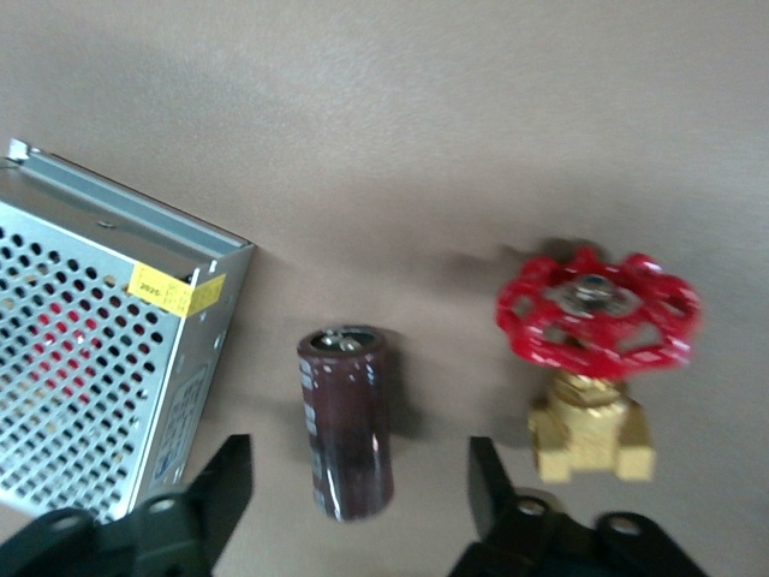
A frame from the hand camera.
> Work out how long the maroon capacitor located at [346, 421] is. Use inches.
2.6 in.
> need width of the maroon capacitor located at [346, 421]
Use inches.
1.1 in.
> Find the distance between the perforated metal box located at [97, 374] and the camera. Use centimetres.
14.5 cm.
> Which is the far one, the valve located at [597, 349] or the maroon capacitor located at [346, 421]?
The maroon capacitor.
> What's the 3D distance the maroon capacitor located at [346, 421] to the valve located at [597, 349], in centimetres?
8.1 cm.
